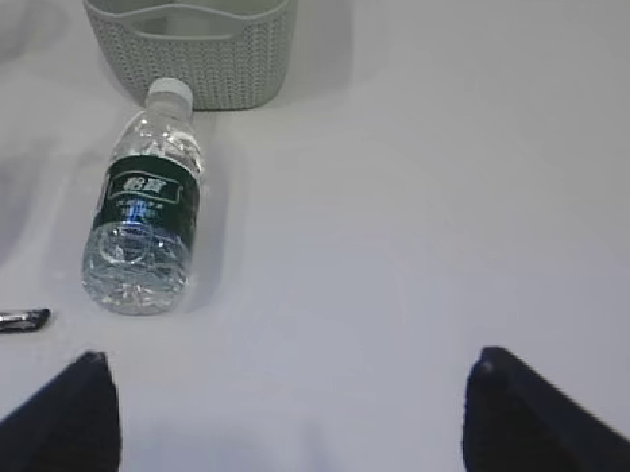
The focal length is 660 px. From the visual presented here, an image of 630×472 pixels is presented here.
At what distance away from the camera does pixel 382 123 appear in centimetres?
51.4

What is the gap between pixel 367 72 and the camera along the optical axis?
1.808 ft

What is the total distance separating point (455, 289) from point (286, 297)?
4.19 inches

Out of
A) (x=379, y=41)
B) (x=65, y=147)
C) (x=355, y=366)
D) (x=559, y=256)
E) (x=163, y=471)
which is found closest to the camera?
(x=163, y=471)

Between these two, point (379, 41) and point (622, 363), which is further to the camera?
point (379, 41)

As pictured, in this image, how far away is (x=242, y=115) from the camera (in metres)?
0.52

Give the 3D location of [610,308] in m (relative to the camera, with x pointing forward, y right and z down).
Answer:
(0.414, 0.180, 0.044)

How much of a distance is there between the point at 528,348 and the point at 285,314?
0.475 ft

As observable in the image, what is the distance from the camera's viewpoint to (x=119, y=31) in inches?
17.60

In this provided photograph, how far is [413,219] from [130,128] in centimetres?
19.9

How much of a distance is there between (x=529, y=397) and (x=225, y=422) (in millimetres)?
289

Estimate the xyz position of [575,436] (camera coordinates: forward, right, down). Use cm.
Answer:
(8.8, 3.4, 2.6)

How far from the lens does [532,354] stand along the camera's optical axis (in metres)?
0.39

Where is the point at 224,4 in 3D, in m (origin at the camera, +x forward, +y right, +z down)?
(0.602, -0.083, -0.211)

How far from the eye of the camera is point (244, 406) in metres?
0.37

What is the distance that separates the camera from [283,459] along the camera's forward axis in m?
0.35

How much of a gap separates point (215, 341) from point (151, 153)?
124 millimetres

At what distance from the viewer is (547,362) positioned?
1.281 feet

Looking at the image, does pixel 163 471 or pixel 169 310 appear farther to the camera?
pixel 169 310

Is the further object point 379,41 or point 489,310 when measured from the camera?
point 379,41

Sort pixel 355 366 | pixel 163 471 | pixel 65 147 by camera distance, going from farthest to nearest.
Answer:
pixel 65 147 → pixel 355 366 → pixel 163 471

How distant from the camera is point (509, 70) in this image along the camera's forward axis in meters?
0.55

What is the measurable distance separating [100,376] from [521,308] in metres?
0.35
